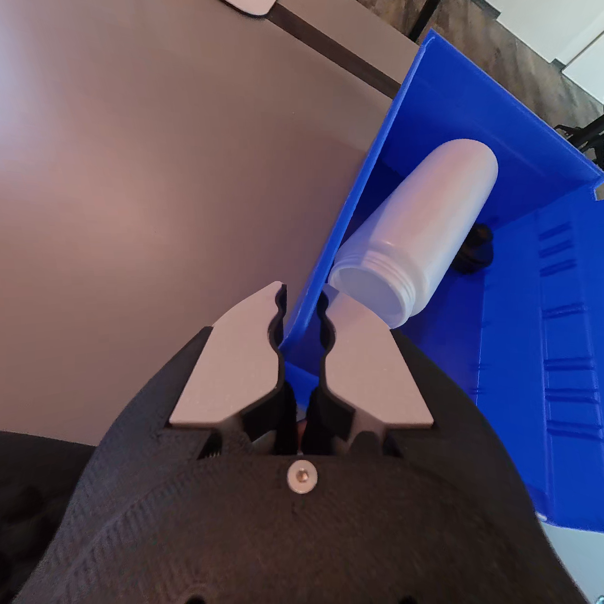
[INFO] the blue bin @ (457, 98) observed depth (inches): 8.9
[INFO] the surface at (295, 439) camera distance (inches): 6.4
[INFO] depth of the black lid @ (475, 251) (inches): 10.6
